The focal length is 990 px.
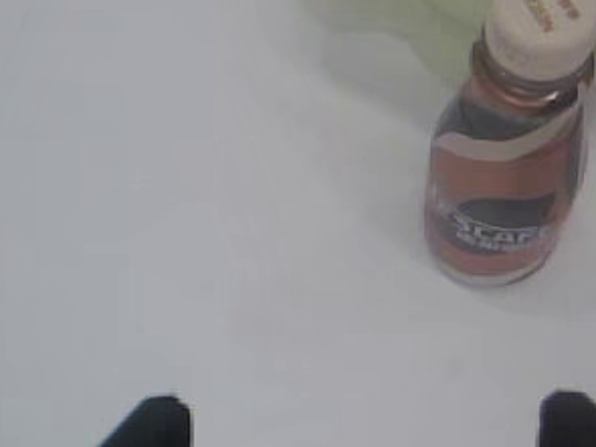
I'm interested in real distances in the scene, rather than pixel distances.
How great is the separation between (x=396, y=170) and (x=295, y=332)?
85 mm

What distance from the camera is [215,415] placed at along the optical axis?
1.306ft

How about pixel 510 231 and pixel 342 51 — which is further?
pixel 342 51

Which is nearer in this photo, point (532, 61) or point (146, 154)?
point (532, 61)

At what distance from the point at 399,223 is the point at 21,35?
7.94 inches

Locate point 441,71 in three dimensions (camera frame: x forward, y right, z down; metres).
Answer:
(0.438, 0.064, -0.068)

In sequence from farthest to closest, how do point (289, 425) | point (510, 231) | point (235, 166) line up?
point (235, 166) → point (289, 425) → point (510, 231)

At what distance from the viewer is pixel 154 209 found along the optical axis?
1.430 ft

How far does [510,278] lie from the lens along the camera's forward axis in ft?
1.300

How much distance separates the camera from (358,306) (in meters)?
0.412

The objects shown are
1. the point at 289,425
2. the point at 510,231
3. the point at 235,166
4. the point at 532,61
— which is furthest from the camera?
the point at 235,166

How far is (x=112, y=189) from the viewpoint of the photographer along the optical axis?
1.448ft

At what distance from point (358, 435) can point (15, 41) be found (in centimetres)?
24.5

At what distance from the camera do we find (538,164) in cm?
31.8

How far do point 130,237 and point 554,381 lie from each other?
0.614 feet

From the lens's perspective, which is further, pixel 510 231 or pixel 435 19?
pixel 435 19

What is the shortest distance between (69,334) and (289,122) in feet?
0.434

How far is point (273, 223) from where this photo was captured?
0.429m

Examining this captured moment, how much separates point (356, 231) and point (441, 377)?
0.236 ft

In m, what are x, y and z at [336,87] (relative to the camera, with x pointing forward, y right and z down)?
(0.453, 0.018, -0.062)

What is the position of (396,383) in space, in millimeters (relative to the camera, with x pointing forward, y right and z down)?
(398, 40, 64)

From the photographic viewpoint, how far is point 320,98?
1.483ft

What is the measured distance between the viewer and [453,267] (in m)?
0.401
